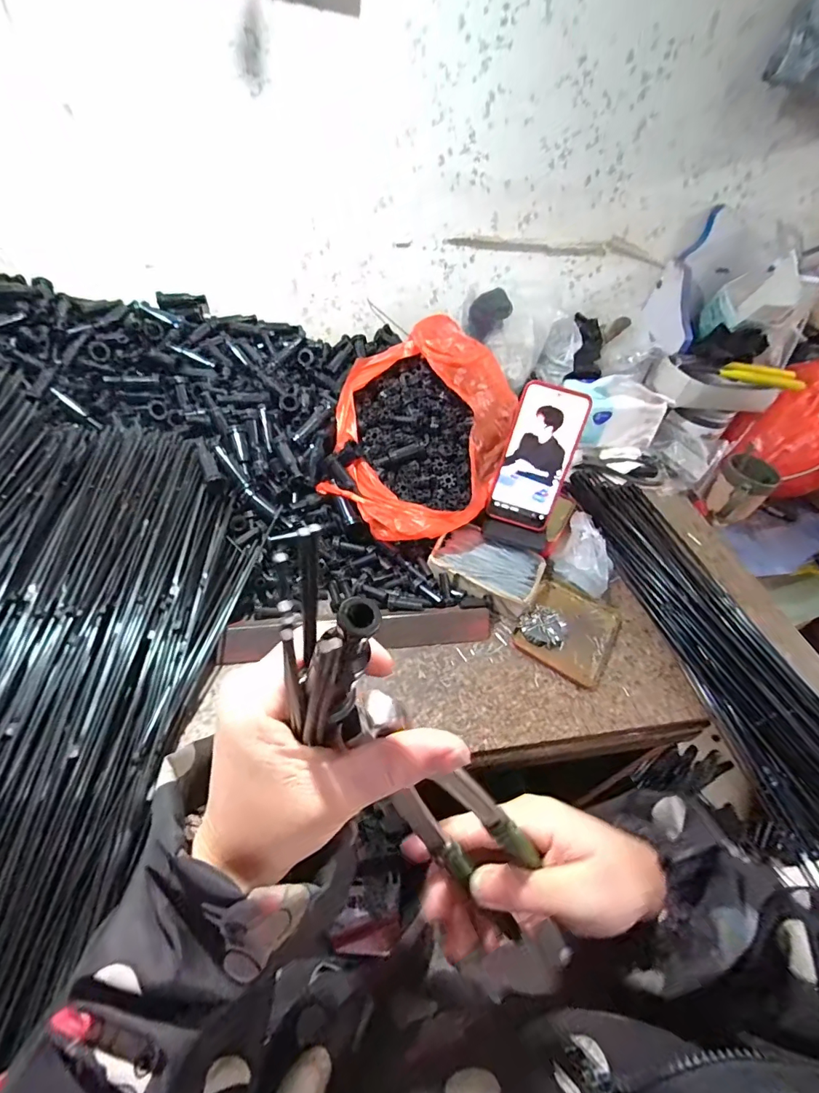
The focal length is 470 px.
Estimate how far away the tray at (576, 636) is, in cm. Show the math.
Edges: (523, 616), (609, 659)
Actual span across the view ≈ 11.2 cm
Span in the image = √((609 - 523)² + (659 - 616)²) = 96 px
Depth = focal length · actual span / span in the image = 470 · 11.2 / 96 = 54.8 cm
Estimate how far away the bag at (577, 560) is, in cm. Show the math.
Edges: (588, 515), (555, 578)
Actual span across the view ≈ 9.1 cm
Span in the image = √((588 - 555)² + (578 - 515)²) = 71 px
Depth = focal length · actual span / span in the image = 470 · 9.1 / 71 = 60.2 cm
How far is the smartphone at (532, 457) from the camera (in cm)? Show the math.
Edges: (561, 385), (514, 525)
Actual span across the view ≈ 17.5 cm
Span in the image = √((561 - 514)² + (525 - 385)²) = 148 px
Depth = focal length · actual span / span in the image = 470 · 17.5 / 148 = 55.6 cm
